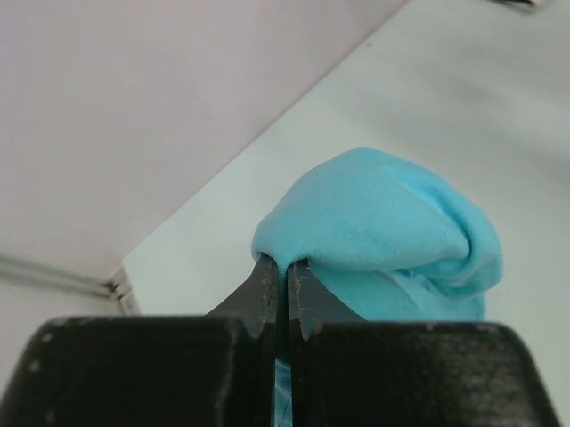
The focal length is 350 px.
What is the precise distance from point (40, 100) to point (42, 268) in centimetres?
31.0

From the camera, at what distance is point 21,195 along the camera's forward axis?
1.625 feet

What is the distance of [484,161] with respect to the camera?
504 mm

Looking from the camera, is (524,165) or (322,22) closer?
(524,165)

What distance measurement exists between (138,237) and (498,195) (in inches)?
25.43

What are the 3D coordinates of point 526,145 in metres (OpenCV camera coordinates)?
(0.343, -0.108, 0.489)

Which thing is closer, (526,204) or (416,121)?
(526,204)

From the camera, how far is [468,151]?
517mm

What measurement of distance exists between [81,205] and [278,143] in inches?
14.44

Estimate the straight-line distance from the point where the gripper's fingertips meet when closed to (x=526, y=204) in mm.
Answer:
451

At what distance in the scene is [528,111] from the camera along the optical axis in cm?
50.4

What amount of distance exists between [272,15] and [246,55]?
0.07 m

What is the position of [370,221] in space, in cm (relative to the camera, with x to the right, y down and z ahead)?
(3.3, 0.1, 14.5)

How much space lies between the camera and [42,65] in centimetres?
40.9

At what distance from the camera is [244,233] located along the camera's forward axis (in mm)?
614

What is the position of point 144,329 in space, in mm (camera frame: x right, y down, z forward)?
(-14, 10, 31)

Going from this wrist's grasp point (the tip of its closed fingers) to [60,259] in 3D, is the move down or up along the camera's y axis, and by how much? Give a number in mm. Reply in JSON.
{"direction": "down", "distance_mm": 57}

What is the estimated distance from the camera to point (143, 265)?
676 millimetres

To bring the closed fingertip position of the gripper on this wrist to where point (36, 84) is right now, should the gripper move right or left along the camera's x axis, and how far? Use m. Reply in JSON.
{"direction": "left", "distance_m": 0.325}

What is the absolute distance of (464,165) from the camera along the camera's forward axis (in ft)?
1.68

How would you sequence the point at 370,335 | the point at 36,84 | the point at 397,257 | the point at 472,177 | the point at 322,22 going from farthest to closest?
the point at 322,22
the point at 472,177
the point at 36,84
the point at 397,257
the point at 370,335

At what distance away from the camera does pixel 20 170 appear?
18.62 inches

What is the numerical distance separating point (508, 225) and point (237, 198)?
0.45 meters

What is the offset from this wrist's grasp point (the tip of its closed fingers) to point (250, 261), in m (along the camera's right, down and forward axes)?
(-0.070, 0.057, 0.437)

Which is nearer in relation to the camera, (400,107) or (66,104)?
(66,104)

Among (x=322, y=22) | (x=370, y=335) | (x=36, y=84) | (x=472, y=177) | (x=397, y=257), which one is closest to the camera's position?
(x=370, y=335)

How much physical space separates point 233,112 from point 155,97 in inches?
5.75
